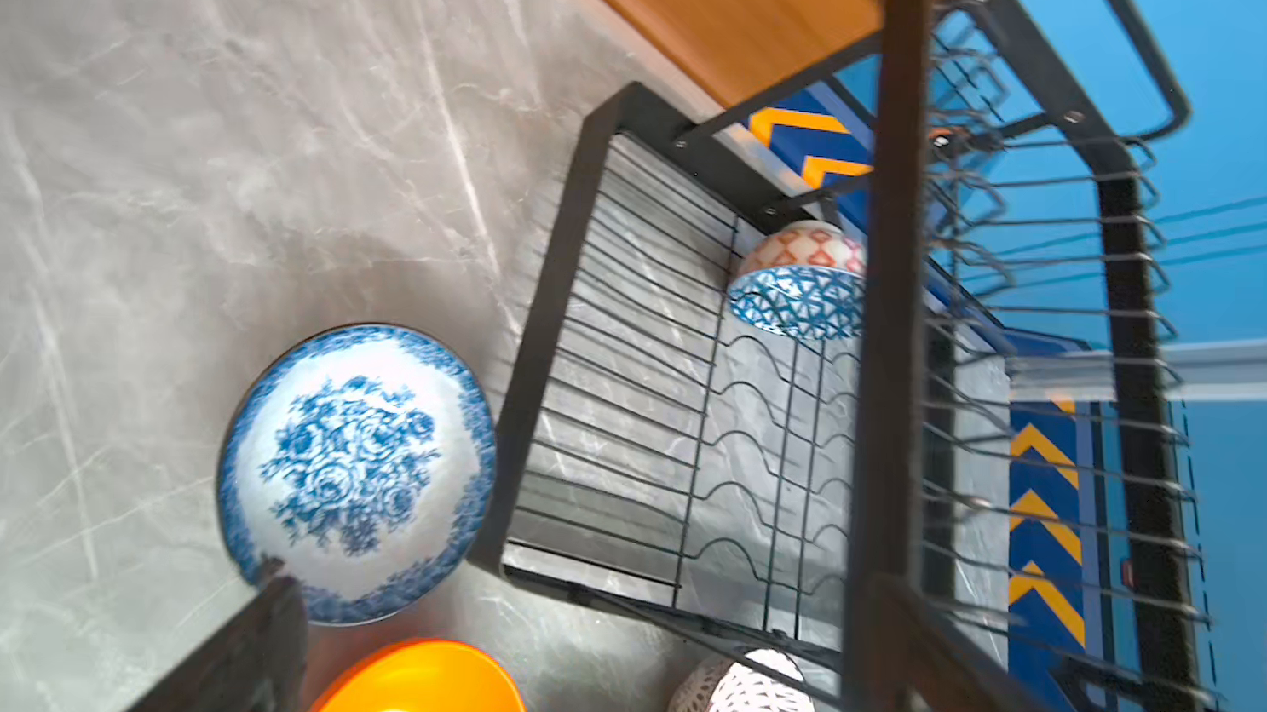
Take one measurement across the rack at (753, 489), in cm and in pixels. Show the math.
Physical size ~ 32.2 cm
Edge pixels: (509, 380), (1159, 338)
Size in the image = sqrt((1159 - 509)**2 + (380 - 338)**2) = 651 px
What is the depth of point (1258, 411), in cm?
61.9
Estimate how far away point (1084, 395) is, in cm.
73.8
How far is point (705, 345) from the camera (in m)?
0.45
